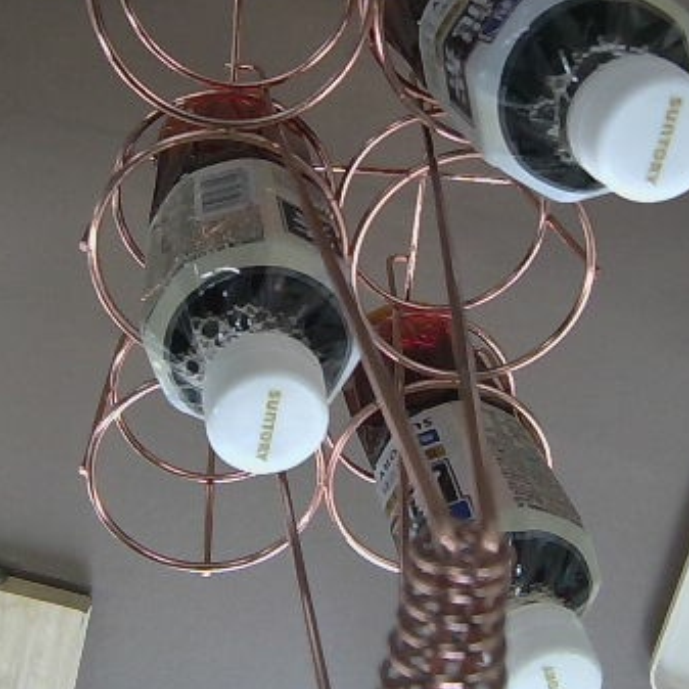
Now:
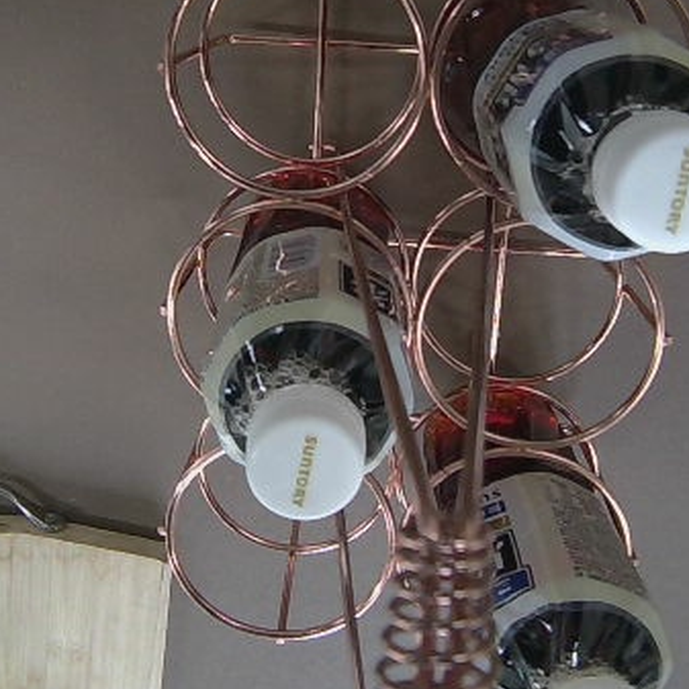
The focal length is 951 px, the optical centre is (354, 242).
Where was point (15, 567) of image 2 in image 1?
out of view
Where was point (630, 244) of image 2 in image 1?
moved
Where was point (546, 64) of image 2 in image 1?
moved
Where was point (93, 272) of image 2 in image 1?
[50, 388]
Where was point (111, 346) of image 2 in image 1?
[59, 444]
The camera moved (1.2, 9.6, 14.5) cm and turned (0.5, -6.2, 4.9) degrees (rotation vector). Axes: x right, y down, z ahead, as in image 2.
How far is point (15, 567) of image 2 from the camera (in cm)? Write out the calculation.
Same point in image 1: out of view, so can't triangulate
Estimated depth ≈ 52.2 cm
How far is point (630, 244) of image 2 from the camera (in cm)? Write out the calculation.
Same point in image 1: it moved, so can't triangulate
Estimated depth ≈ 25.3 cm
